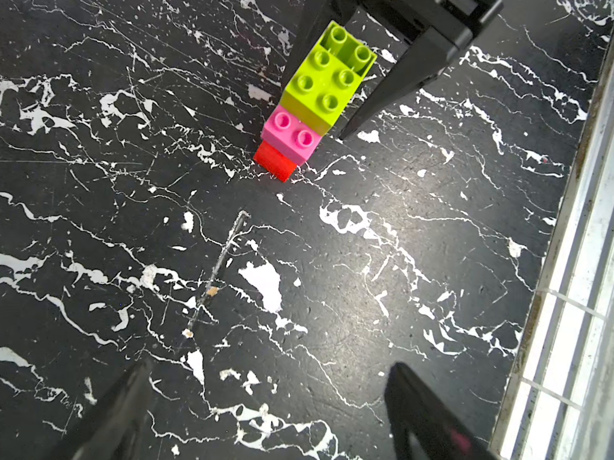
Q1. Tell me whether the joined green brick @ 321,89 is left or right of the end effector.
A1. right

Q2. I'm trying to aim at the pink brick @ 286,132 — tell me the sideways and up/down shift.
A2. right by 9 millimeters / up by 36 millimeters

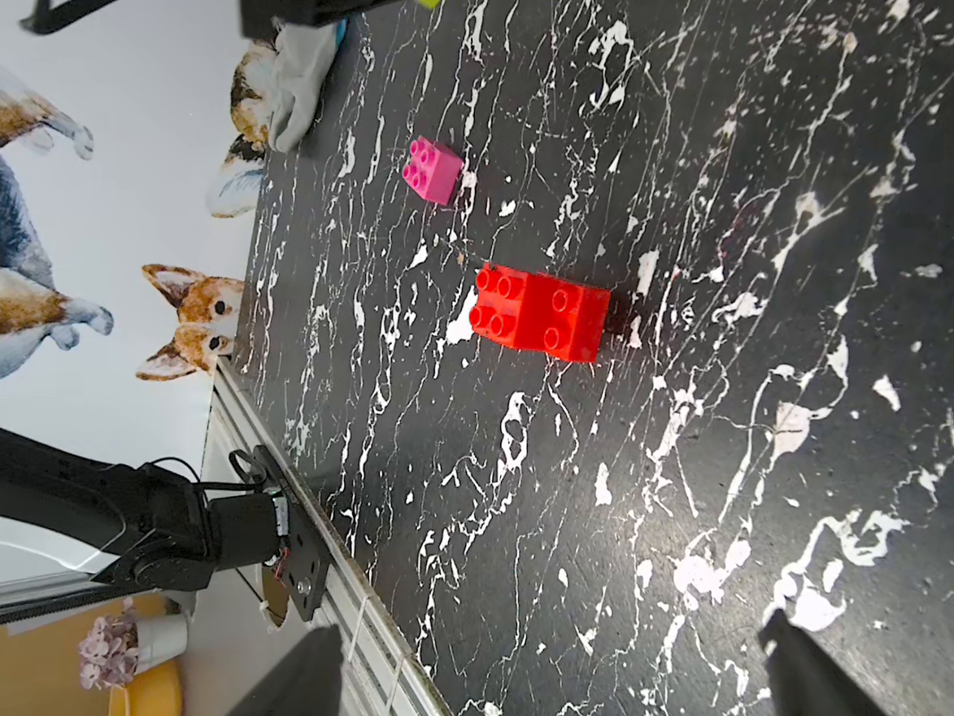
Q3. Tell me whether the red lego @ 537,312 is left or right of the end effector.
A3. left

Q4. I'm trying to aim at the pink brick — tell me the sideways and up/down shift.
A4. left by 86 millimeters / up by 24 millimeters

